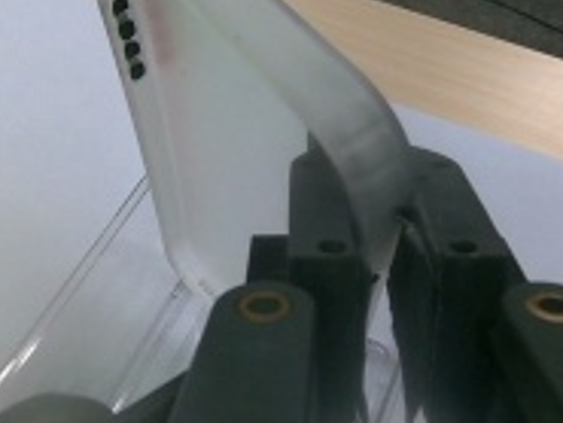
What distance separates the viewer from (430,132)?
0.330 metres

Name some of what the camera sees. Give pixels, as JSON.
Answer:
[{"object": "case", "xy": [235, 101]}]

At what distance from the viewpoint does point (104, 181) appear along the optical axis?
30.8cm

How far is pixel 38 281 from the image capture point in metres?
0.279

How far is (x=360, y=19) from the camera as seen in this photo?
412 mm

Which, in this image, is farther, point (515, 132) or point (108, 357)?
point (515, 132)

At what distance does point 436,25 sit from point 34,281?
28.0cm

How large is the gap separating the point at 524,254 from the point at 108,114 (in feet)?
0.687

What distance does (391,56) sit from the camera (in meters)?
0.393

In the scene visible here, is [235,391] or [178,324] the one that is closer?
[235,391]

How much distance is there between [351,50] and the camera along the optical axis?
1.297ft

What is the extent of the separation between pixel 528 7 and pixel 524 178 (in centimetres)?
131.2

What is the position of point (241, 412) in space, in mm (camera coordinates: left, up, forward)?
(3, -17, 58)

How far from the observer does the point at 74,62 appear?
35.2 cm

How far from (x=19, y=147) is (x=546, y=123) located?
10.99 inches

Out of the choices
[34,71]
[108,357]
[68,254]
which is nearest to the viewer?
[108,357]

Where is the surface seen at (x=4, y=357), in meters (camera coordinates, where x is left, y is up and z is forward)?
(0.105, -0.055, 0.261)

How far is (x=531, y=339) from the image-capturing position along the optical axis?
66mm
